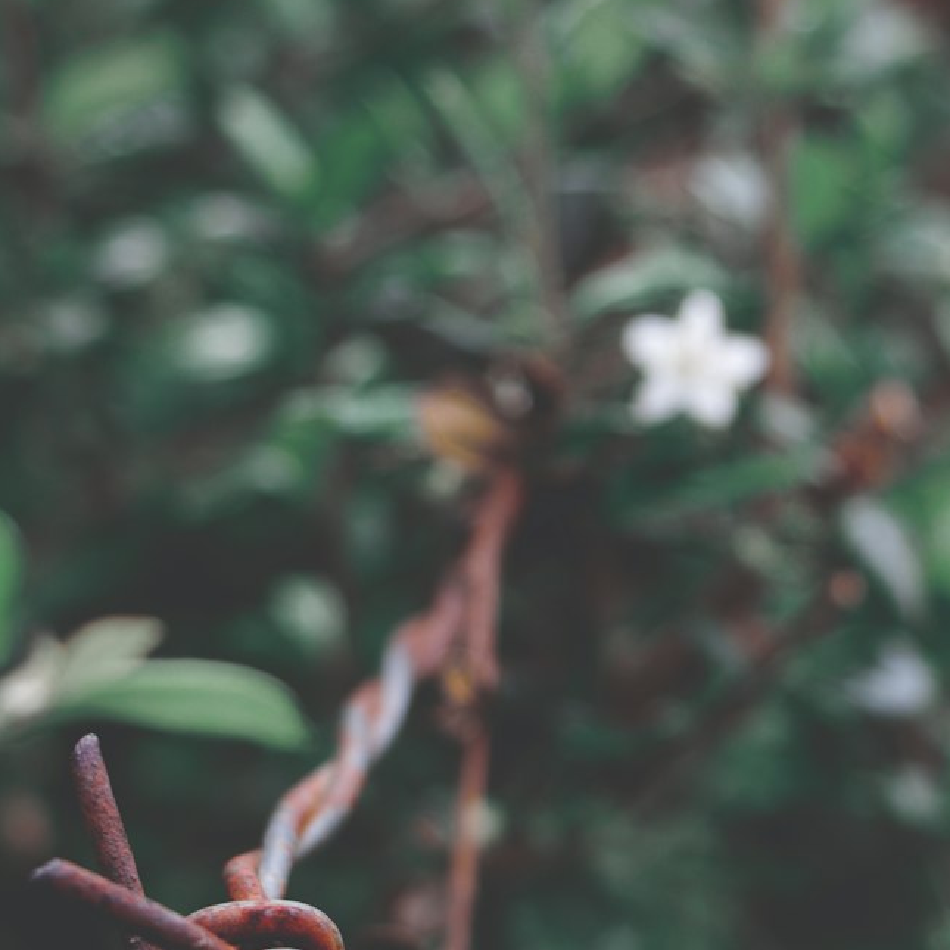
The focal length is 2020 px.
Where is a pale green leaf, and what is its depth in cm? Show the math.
Pixel: (199, 701)
Opposite edges: (58, 703), (304, 719)
Size in the image = sqrt((304 - 58)^2 + (719 - 703)^2) = 247 px
Actual size ≈ 2.8 cm
Distance from the camera = focal length * actual size / size in the image = 2020 * 2.8 / 247 = 22.9 cm
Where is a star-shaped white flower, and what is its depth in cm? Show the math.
Pixel: (692, 363)
Opposite edges: (628, 357), (765, 367)
Size in the image = sqrt((765 - 628)^2 + (367 - 357)^2) = 137 px
Actual size ≈ 1.7 cm
Distance from the camera = focal length * actual size / size in the image = 2020 * 1.7 / 137 = 25.1 cm
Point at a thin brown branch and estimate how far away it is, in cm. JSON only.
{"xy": [476, 732], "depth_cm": 22.6}
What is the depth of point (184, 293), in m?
0.321
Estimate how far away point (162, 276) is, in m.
0.312
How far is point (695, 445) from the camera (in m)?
0.256
